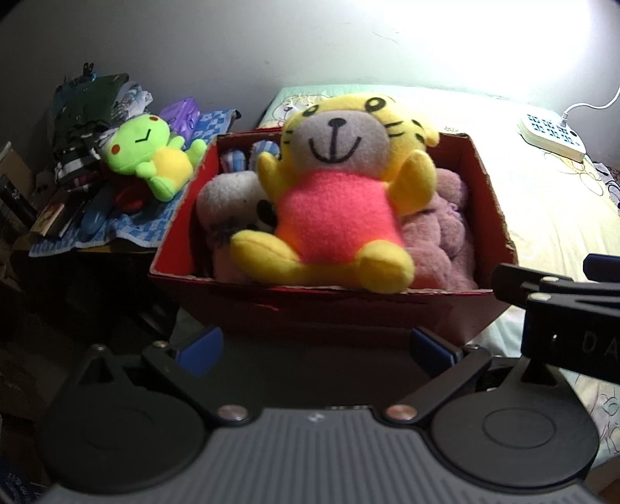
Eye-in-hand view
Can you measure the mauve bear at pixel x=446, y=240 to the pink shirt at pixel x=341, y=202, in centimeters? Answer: It's about 10.9 cm.
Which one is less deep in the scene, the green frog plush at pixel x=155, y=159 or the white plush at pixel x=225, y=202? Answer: The nearer one is the white plush.
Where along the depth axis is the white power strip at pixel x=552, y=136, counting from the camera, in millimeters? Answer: Roughly 410 mm from the viewpoint.
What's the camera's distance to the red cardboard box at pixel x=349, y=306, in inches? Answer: 7.7 in or so.
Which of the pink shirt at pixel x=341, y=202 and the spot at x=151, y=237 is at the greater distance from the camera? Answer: Probably the spot at x=151, y=237.
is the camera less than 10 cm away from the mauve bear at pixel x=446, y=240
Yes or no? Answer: no
